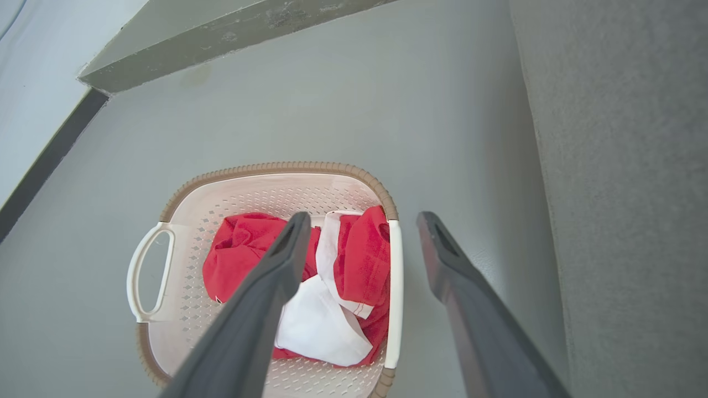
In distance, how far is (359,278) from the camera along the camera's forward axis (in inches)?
11.64

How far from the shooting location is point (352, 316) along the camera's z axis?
0.305 meters

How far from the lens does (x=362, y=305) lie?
30.3 cm

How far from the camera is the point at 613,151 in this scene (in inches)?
4.91

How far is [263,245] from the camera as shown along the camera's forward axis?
33.0cm

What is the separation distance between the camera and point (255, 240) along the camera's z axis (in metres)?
0.338

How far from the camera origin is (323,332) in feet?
0.941

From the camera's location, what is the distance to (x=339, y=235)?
1.066ft
